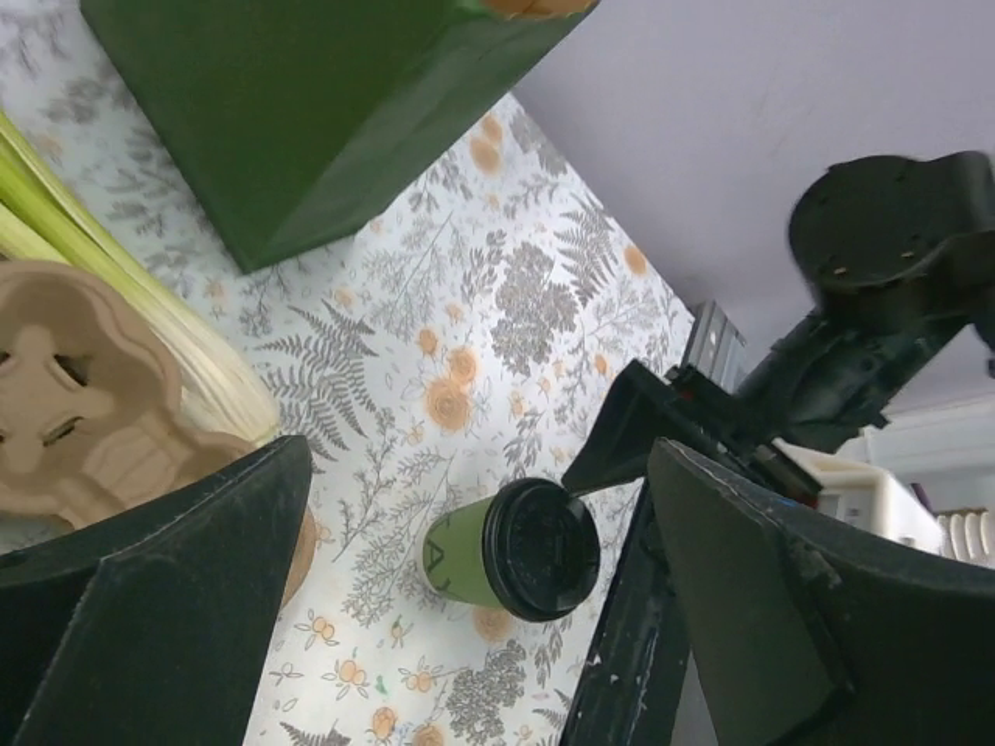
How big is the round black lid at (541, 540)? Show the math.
Physical size ≈ 8.7 cm
Opposite edges: (541, 479), (541, 620)
Size in the image = 620 - 479 = 141 px
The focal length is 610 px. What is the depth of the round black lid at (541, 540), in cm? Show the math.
Depth = focal length · physical size / size in the image = 610 · 8.7 / 141 = 37.6 cm
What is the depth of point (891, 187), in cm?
23.5
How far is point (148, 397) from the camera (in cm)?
31.1
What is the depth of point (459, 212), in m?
0.585
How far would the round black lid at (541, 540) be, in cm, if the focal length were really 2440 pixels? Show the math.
Depth = focal length · physical size / size in the image = 2440 · 8.7 / 141 = 150.6 cm
